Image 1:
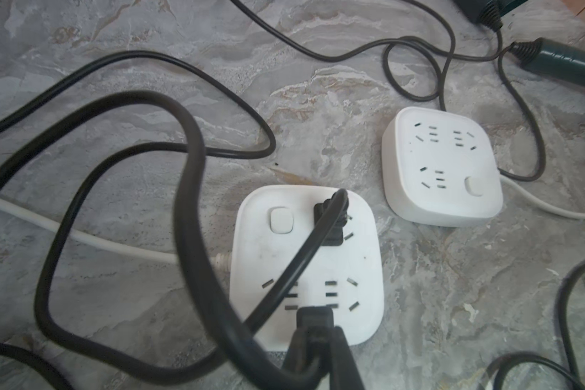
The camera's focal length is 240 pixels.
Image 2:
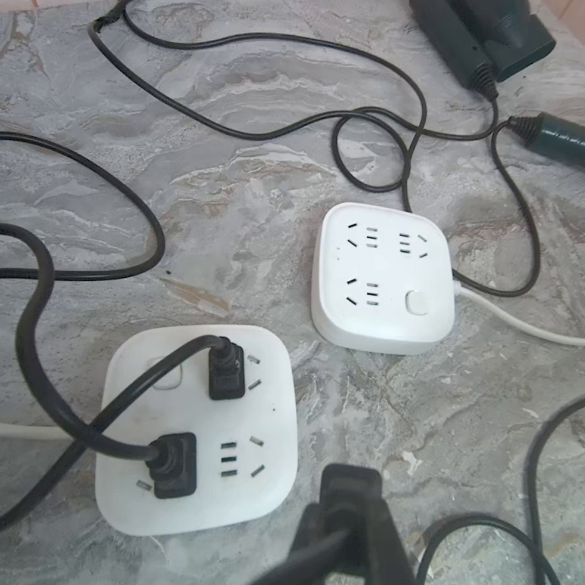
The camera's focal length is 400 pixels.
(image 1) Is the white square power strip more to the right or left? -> right
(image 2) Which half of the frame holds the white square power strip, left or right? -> right
